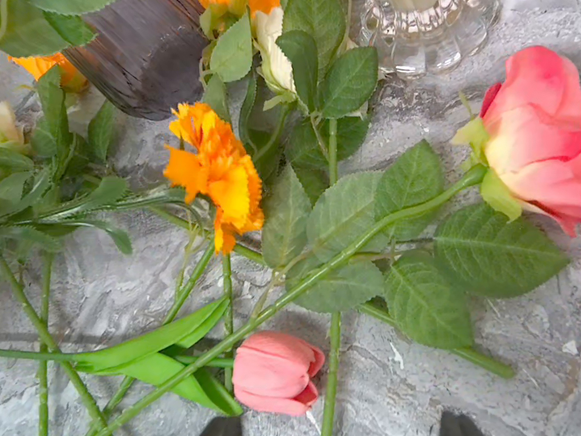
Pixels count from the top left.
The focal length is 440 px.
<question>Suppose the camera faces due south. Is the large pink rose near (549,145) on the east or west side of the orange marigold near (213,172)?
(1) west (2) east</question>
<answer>(1)</answer>
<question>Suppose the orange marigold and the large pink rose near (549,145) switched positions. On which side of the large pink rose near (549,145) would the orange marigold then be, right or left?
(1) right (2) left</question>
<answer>(1)</answer>
